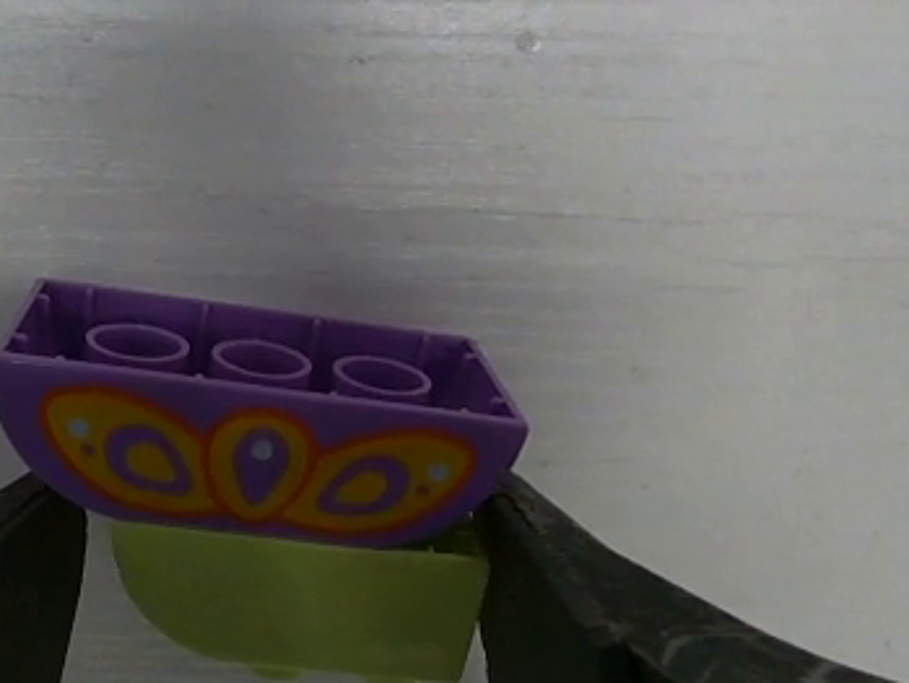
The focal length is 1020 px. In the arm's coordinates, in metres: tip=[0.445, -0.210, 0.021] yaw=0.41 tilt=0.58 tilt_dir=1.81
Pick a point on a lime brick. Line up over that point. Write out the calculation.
Lime brick: pixel (299, 603)
Where the gripper would land: (273, 490)
Gap right in the image ≈ 0.001 m
Gap up in the image ≈ -0.005 m
Image right, in the arm's axes = (cos(yaw), sin(yaw)) = (cos(0.41), sin(0.41)) = (0.917, 0.399)
Image up, in the arm's axes = (-sin(yaw), cos(yaw)) = (-0.399, 0.917)
Move = gap right * image right + gap up * image up = 0.001 * (0.917, 0.399) + (-0.005) * (-0.399, 0.917) = (0.003, -0.004) m
Goal = tip + move = (0.445, -0.210) + (0.003, -0.004) = (0.448, -0.214) m
Length of the move = sqrt(0.003^2 + (-0.004)^2) = 0.005 m
Lined up before the move (within 0.02 m)? 0.005 < 0.02, so yes
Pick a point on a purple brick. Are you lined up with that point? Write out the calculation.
Purple brick: pixel (255, 424)
Where the gripper would land: (273, 490)
Gap right in the image ≈ -0.003 m
Gap up in the image ≈ 0.020 m
Image right, in the arm's axes = (cos(yaw), sin(yaw)) = (cos(0.41), sin(0.41)) = (0.917, 0.399)
Image up, in the arm's axes = (-sin(yaw), cos(yaw)) = (-0.399, 0.917)
Move = gap right * image right + gap up * image up = -0.003 * (0.917, 0.399) + 0.020 * (-0.399, 0.917) = (-0.011, 0.017) m
Goal = tip + move = (0.445, -0.210) + (-0.011, 0.017) = (0.434, -0.193) m
Length of the move = sqrt((-0.011)^2 + 0.017^2) = 0.02025 m
Lined up (within 0.02 m)? 0.02025 >= 0.02, so no
